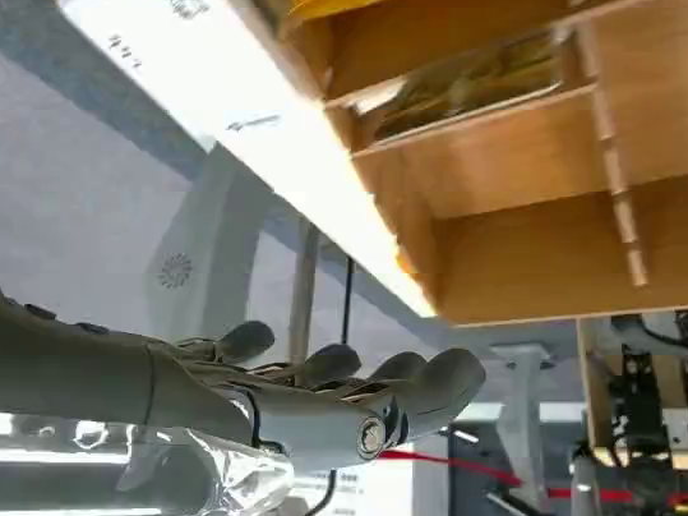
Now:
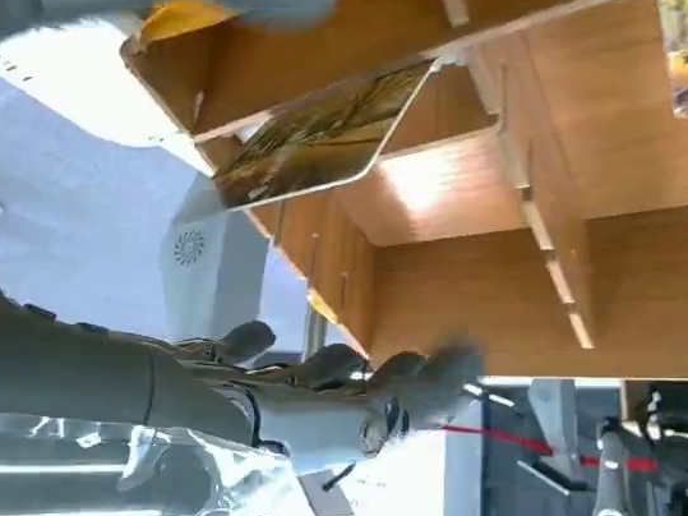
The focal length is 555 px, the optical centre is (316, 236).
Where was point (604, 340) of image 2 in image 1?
[653, 278]
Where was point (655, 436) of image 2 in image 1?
[624, 461]
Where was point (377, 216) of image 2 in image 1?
[444, 190]
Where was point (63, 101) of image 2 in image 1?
[165, 88]
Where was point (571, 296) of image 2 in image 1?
[634, 235]
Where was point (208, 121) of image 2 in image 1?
[341, 88]
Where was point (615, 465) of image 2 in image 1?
[587, 488]
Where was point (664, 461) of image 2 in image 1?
[634, 481]
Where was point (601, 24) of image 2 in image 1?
[657, 19]
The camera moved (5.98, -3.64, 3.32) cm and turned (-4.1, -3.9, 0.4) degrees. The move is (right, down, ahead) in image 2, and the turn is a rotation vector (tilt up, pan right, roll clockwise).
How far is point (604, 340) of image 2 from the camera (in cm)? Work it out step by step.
In image 1: (653, 278)
Lens distortion: small
With the camera's turn undone = (653, 278) rotated by (4.1, 3.9, -0.4) degrees = (706, 237)
Shift in y = 237 − 340 = -103 px
Pixels from centre = 237 − 236 = 1 px
Depth = (focal length × move down − pixels from centre × move ahead) / shift = (555 × (-3.64) − 1 × 3.32) / (-103) = (-2020.2 − 3.32) / (-103) = -2023.52 / (-103) = 19.6 cm
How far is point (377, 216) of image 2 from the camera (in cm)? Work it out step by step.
In image 1: (444, 190)
Lens distortion: small
With the camera's turn undone = (444, 190) rotated by (4.1, 3.9, -0.4) degrees = (485, 147)
Shift in x = 485 − 377 = 108 px
Pixels from centre = 485 − 316 = 169 px
Depth = (focal length × move right − pixels from centre × move ahead) / shift = (555 × 5.98 − 169 × 3.32) / 108 = (3318.9 − 561.08) / 108 = 2757.82 / 108 = 25.5 cm
